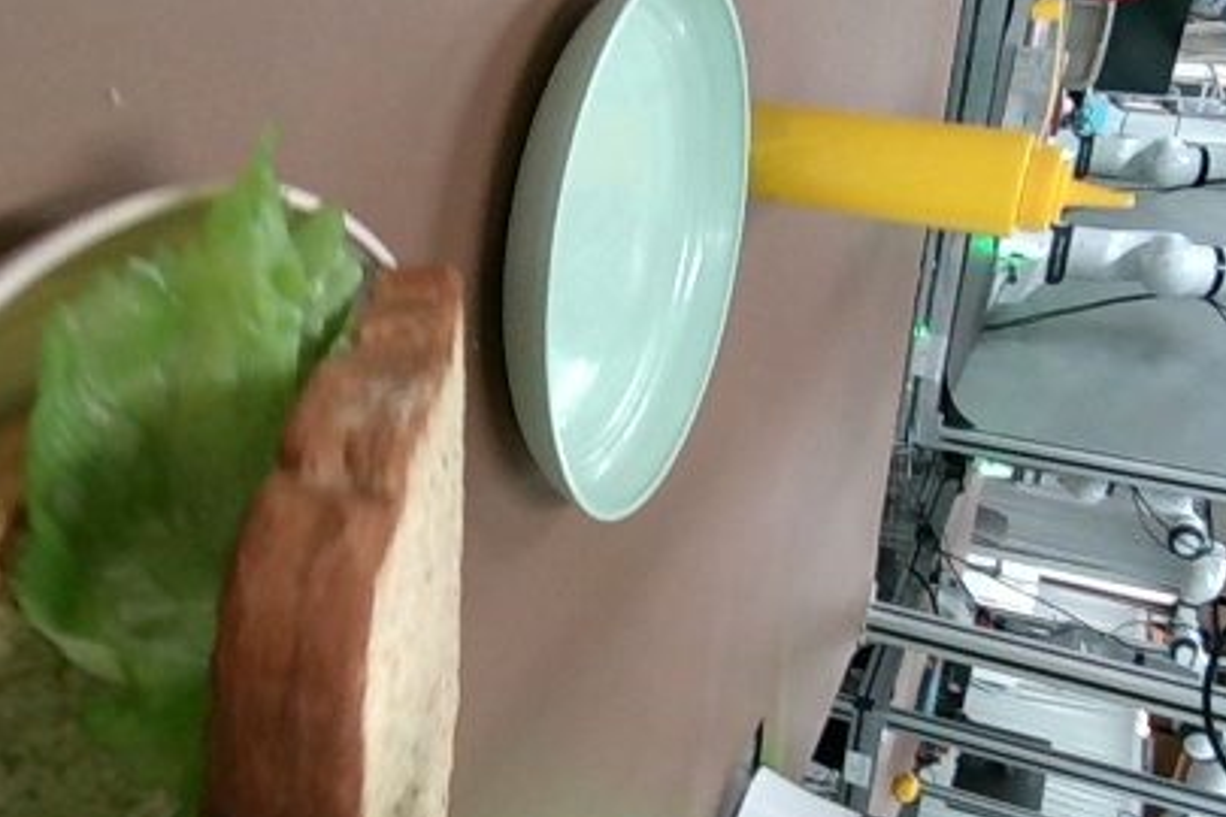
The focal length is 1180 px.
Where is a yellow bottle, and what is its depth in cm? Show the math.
Location: (945, 177)
Edge pixels: (933, 224), (946, 126)
Apparent size = √((946 - 933)² + (224 - 126)²) = 99 px
True size ≈ 4.5 cm
Depth = focal length · true size / apparent size = 1180 · 4.5 / 99 = 53.6 cm
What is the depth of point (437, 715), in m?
0.167
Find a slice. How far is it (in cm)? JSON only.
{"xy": [334, 676], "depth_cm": 11.4}
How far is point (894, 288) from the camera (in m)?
1.265
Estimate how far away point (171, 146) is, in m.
0.232
